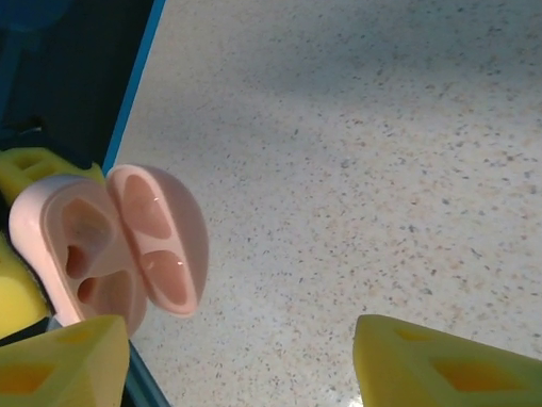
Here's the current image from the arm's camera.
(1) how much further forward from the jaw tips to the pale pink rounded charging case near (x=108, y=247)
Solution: Roughly 2.6 centimetres.
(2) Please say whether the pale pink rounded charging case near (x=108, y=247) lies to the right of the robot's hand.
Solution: No
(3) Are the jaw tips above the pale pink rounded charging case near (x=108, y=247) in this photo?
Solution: No.
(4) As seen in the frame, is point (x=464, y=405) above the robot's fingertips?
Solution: No.
